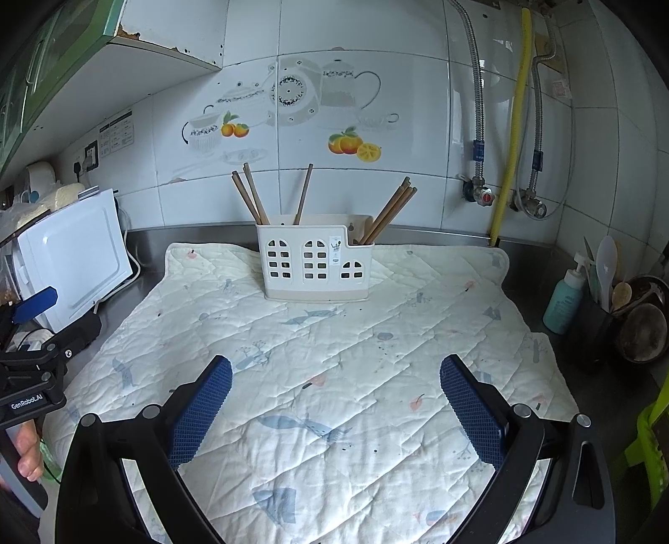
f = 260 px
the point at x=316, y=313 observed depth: 43.0 cm
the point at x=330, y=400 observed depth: 27.5 cm
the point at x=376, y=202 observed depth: 49.3 cm
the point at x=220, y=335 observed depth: 37.0 cm
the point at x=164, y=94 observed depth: 40.2 cm
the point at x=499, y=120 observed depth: 37.5 cm
